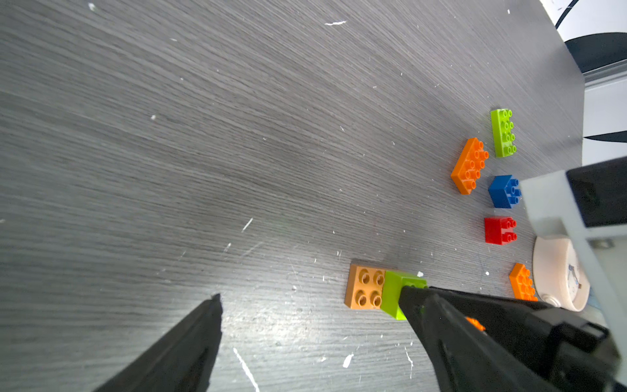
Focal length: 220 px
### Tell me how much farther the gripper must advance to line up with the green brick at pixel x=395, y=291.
Approximately 60 millimeters.

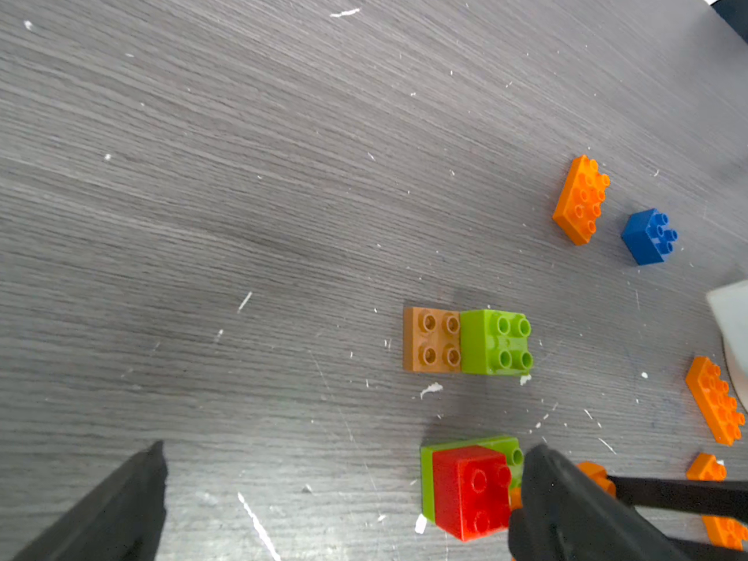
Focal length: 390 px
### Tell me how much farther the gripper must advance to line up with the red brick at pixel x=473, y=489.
Approximately 52 millimeters.

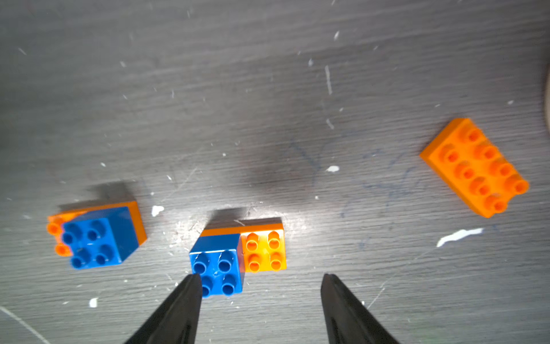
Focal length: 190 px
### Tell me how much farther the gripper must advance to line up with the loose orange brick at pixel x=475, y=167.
Approximately 49 millimeters.

